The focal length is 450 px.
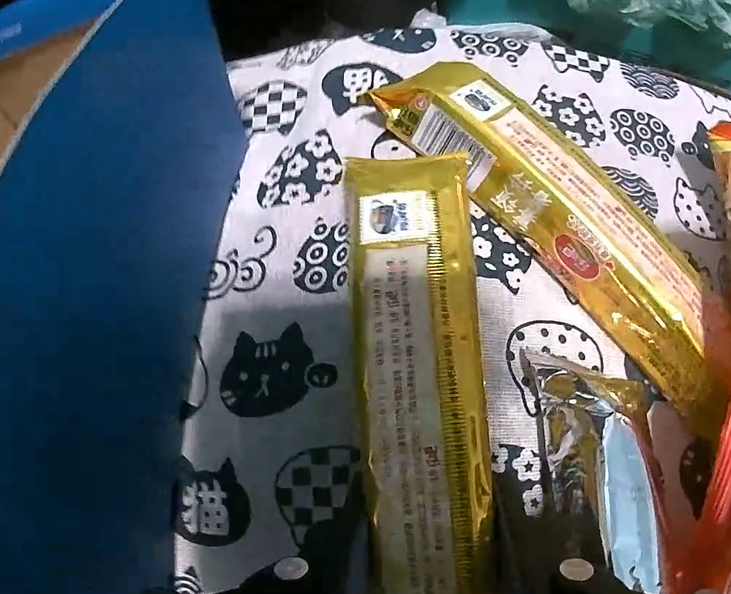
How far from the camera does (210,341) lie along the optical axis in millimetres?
168

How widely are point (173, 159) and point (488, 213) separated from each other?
4.59 inches

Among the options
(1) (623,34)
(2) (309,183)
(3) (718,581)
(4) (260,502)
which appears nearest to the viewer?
(3) (718,581)

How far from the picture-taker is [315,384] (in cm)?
14.7

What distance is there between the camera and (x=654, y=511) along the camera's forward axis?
99 millimetres

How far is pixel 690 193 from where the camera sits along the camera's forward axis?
0.620 feet

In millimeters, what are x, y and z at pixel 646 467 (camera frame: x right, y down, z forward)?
(84, 49, 108)

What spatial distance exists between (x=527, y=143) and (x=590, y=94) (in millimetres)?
96

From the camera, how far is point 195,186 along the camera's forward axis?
154mm

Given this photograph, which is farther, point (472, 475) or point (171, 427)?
point (171, 427)

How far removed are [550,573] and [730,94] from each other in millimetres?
503

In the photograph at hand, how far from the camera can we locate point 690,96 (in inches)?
7.84

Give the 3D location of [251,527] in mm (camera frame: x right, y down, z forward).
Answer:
(-41, 76, 134)

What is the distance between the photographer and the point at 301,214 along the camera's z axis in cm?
17.9

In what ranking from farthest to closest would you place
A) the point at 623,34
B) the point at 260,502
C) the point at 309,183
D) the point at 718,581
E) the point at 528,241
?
the point at 623,34
the point at 309,183
the point at 528,241
the point at 260,502
the point at 718,581

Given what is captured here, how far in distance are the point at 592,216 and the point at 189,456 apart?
6.63 inches

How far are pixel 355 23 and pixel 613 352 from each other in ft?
1.007

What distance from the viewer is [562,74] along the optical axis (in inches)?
7.99

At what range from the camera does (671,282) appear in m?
0.133

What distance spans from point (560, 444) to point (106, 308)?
0.137 m

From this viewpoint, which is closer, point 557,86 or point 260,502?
point 260,502

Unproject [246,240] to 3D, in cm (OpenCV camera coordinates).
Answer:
(-4.9, -2.4, 18.1)

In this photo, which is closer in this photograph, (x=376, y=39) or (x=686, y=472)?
(x=686, y=472)
